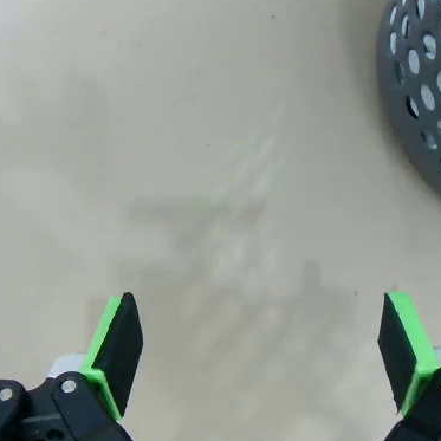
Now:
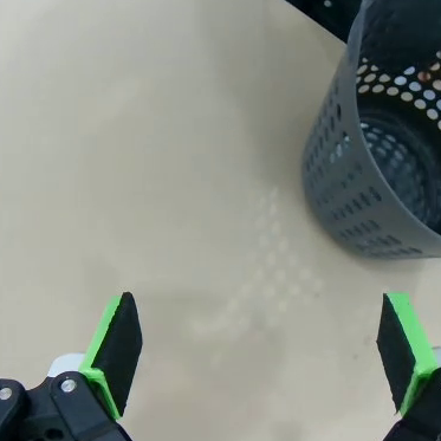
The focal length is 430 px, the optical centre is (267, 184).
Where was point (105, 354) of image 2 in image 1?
on the gripper
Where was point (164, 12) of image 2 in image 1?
out of view
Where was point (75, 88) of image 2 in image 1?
out of view
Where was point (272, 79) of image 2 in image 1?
out of view
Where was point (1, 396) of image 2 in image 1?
on the gripper
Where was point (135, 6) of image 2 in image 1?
out of view
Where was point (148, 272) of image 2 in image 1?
[103, 258]
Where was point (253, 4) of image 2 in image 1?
out of view
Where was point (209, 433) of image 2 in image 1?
out of view
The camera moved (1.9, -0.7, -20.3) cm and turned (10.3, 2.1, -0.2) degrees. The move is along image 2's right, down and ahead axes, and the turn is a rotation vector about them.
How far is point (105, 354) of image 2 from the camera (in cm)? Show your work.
Match in image 1: it moves with the camera, so can't triangulate
Estimated depth ~ 10.3 cm
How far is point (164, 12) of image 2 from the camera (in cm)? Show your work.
Match in image 1: out of view, so can't triangulate
Estimated depth ~ 51.5 cm
